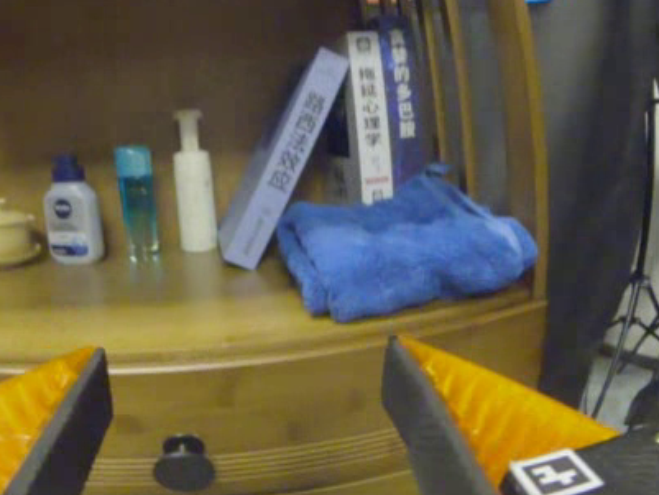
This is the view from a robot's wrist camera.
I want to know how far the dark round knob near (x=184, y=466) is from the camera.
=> 33.5cm
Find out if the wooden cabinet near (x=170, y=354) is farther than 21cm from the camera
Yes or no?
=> yes
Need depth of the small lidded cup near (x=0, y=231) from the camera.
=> 50.2cm
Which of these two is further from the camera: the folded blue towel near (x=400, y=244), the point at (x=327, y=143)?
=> the point at (x=327, y=143)
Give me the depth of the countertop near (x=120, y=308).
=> 40.9cm
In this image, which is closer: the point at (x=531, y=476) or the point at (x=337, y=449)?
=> the point at (x=531, y=476)
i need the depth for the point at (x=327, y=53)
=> 48.1cm
